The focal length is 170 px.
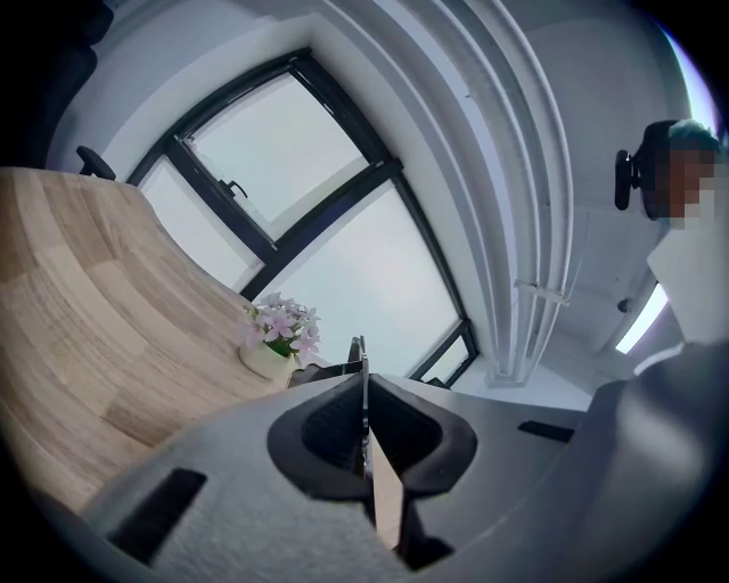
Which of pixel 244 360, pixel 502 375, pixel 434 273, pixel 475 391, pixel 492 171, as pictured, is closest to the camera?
pixel 244 360

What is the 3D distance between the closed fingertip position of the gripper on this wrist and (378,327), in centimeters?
123.8

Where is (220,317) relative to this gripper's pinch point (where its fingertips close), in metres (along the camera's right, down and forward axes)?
(-0.401, 0.022, 0.274)

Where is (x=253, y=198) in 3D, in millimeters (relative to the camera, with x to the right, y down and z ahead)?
(-570, -467, 730)

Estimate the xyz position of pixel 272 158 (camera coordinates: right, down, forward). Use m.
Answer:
(-0.474, -0.676, 0.696)

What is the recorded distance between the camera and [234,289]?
801 mm

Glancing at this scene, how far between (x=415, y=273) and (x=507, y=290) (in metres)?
0.867

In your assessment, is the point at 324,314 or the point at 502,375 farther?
the point at 502,375

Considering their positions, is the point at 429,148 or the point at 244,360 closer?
the point at 244,360

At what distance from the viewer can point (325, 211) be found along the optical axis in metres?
0.810

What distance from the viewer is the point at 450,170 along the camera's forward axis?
29.75 inches

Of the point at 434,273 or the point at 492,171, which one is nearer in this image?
the point at 492,171

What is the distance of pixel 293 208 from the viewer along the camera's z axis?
0.829 m

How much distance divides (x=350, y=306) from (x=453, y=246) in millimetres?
842

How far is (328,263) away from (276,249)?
0.316 metres

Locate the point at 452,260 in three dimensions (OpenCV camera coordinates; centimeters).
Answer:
(68.6, -23.1, 124.7)

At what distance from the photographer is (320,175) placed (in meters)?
0.824

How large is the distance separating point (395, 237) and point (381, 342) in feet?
2.735

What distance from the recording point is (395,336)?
1.430 m

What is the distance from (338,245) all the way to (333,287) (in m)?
0.265

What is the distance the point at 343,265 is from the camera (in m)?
1.052

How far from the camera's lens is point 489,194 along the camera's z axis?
81.5 cm

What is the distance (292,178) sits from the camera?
0.772m

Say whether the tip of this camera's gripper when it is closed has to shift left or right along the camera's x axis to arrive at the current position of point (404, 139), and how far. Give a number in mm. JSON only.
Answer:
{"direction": "right", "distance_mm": 202}

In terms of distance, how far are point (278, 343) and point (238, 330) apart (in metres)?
0.152

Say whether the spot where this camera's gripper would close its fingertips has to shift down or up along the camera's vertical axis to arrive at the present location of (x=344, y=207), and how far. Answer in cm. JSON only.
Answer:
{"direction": "up", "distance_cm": 48.2}

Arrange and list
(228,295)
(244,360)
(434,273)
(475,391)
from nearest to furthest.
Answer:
(244,360) < (228,295) < (434,273) < (475,391)
